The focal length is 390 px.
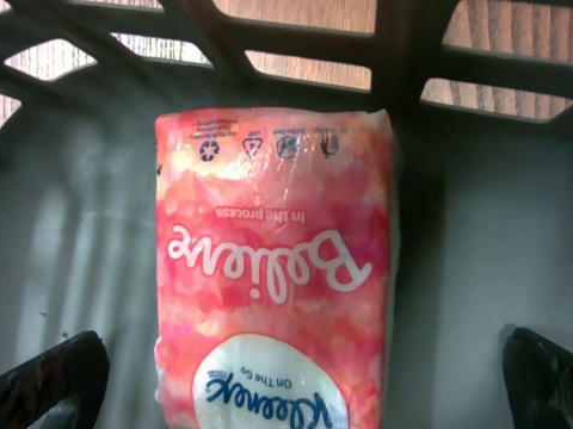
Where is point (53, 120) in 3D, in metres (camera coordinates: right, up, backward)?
(-0.067, 0.027, -0.115)

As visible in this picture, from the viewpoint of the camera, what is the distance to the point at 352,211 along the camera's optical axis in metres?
0.076

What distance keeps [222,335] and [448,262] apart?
58mm

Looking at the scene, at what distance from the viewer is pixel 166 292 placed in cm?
8.7

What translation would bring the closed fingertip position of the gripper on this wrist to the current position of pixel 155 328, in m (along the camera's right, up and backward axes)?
(-0.043, 0.000, -0.022)

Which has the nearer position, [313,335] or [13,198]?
[313,335]

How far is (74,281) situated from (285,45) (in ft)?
0.313

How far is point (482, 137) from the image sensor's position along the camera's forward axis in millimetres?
93

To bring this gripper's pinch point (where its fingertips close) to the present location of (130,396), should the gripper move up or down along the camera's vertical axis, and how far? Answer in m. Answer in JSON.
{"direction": "down", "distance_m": 0.022}

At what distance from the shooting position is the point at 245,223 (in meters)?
0.080

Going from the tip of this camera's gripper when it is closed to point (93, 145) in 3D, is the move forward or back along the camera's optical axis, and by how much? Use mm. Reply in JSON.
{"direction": "forward", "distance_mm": 23}

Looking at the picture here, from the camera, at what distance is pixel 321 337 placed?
3.04 inches

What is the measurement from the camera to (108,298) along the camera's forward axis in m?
0.120

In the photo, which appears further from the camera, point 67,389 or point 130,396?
point 130,396

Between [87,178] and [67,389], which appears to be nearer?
[67,389]

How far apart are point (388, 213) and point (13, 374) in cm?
7.6

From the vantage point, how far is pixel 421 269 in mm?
97

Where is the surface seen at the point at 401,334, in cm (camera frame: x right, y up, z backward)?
(3.0, -3.1, -9.9)

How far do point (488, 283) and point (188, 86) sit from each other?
0.094 m

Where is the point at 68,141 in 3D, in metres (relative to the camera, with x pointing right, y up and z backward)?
(-0.065, 0.022, -0.118)

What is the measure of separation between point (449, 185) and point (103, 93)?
9.8cm

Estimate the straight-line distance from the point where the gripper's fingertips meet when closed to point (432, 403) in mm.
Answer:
37

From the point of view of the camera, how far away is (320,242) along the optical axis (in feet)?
0.251

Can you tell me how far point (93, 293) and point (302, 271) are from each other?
0.254 feet

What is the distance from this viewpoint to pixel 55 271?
0.123m
